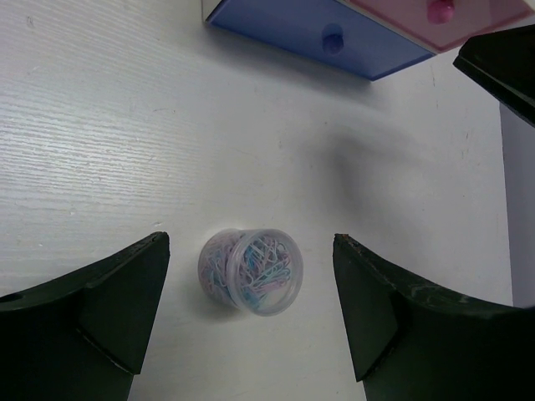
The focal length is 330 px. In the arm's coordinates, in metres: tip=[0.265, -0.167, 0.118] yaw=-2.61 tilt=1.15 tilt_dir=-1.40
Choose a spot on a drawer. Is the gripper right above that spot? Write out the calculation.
Drawer: at (323, 31)
Going straight down, the gripper lands at: (160, 243)
Error right in the image ≈ 0.119 m
Error up in the image ≈ 0.188 m
Image right, in the arm's axes = (cos(yaw), sin(yaw)) = (cos(-2.61), sin(-2.61)) = (-0.862, -0.507)
Image up, in the arm's axes = (-sin(yaw), cos(yaw)) = (0.507, -0.862)
Move = error right × image right + error up × image up = 0.119 × (-0.862, -0.507) + 0.188 × (0.507, -0.862) = (-0.007, -0.222) m
Goal = tip + move = (0.265, -0.167) + (-0.007, -0.222) = (0.258, -0.389) m
Length of the move = √((-0.007)² + (-0.222)²) = 0.222 m
Lined up (within 0.02 m)? 0.222 ≥ 0.02, so no
